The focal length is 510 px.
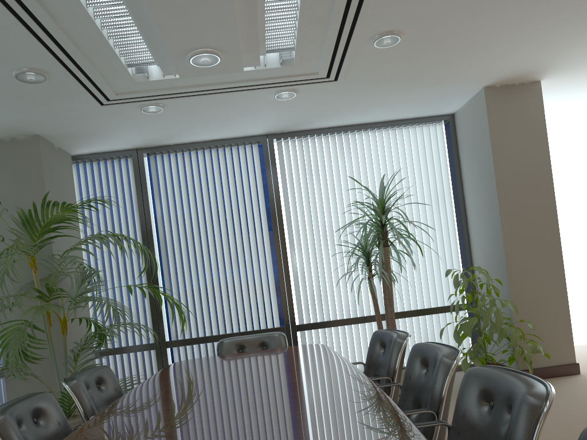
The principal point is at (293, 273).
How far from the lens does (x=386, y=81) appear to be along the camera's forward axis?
4.68 metres

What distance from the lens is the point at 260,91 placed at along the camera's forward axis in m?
4.57

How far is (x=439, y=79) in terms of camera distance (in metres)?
4.80

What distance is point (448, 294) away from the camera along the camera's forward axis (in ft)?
20.0

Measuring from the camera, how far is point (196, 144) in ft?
19.3

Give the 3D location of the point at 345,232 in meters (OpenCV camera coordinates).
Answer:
(0.63, -0.49, 6.04)

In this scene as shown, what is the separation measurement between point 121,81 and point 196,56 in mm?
1045

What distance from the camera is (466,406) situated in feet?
7.09

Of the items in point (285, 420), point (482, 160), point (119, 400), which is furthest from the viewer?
point (482, 160)

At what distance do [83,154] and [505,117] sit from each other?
4646mm

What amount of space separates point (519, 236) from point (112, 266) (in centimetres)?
451

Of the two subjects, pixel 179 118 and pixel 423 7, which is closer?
pixel 423 7

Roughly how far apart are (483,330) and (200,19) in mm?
3703

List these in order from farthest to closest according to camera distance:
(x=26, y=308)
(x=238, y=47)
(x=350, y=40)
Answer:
(x=26, y=308), (x=350, y=40), (x=238, y=47)

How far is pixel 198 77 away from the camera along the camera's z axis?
407 cm

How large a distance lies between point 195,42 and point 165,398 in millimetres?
2155

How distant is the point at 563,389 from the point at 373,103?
11.0 ft

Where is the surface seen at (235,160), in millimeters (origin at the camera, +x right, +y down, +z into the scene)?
(-692, -1346, 6015)

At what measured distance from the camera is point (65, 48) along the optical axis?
132 inches

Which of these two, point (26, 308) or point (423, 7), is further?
point (26, 308)

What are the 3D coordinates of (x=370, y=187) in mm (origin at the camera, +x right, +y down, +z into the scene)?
(923, -1039, 6098)

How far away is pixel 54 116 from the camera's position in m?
4.55
